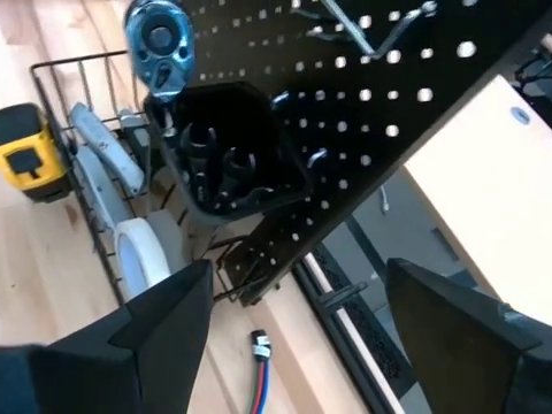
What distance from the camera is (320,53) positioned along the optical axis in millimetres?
211

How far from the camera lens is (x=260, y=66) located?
261 millimetres

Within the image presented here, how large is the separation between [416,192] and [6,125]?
2.724 ft

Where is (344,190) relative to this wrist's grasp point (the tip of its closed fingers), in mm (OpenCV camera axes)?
(35, -29, 120)

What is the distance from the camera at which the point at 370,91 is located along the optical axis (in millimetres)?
192

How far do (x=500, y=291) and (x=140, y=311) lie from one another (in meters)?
0.92

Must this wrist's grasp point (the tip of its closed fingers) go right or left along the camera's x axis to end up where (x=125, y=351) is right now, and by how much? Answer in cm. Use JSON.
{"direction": "left", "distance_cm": 2.9}

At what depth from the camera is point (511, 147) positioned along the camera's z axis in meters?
1.16

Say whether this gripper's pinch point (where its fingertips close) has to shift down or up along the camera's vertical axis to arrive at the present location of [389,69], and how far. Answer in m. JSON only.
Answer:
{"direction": "up", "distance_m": 0.085}

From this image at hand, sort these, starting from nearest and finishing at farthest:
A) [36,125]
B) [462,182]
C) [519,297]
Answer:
1. [36,125]
2. [519,297]
3. [462,182]

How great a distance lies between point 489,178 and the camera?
1030 mm

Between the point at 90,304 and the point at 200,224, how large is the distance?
249 millimetres

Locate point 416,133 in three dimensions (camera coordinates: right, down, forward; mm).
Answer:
(67, -35, 181)

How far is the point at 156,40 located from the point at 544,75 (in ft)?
7.59

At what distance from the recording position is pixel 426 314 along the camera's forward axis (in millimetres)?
82

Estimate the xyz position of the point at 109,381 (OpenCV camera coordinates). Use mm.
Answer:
(-22, 23, 48)

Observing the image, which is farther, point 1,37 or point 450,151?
point 450,151

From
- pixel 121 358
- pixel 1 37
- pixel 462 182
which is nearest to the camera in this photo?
pixel 121 358

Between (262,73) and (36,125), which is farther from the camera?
(36,125)

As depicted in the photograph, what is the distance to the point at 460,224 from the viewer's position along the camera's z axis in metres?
0.88

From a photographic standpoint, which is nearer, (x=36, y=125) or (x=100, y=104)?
(x=36, y=125)

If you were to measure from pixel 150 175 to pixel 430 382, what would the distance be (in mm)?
246

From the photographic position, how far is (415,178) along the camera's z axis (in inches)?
35.78

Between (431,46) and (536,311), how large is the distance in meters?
0.88

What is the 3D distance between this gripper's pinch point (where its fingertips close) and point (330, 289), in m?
0.39

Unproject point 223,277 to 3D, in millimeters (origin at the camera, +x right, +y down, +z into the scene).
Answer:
(-61, 82, 428)

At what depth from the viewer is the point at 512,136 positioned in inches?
47.17
